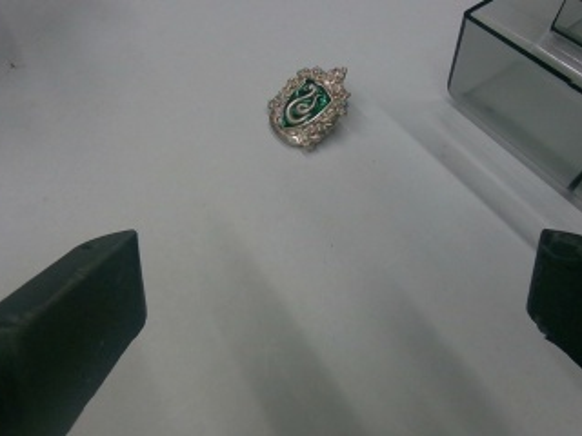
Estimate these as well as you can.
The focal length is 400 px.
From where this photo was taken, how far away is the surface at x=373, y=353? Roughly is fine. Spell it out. five inches
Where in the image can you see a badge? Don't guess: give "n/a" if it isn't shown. x=306, y=106
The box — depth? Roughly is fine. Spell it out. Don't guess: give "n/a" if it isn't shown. five inches
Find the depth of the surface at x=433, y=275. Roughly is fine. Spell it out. five inches
